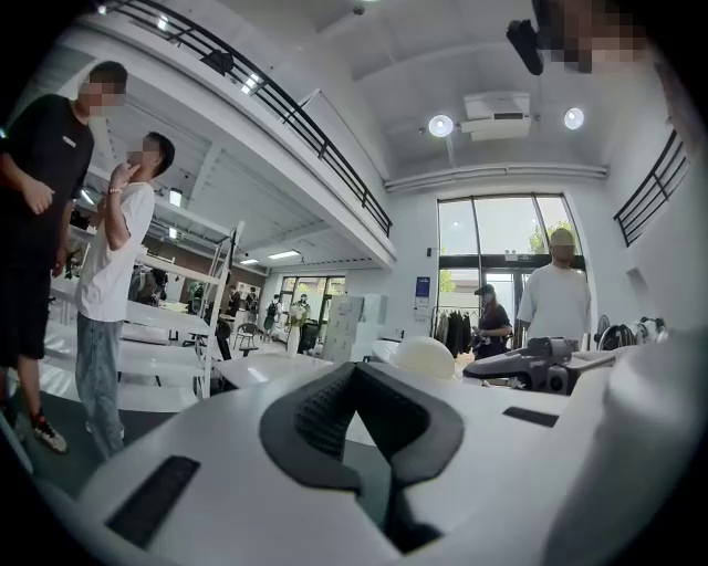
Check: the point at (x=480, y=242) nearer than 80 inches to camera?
No.
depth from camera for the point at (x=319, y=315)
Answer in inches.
211
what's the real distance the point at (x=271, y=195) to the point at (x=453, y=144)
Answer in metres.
4.50
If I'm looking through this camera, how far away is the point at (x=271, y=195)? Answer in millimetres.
2306
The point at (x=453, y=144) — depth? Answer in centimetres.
319
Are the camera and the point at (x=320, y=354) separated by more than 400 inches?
No.
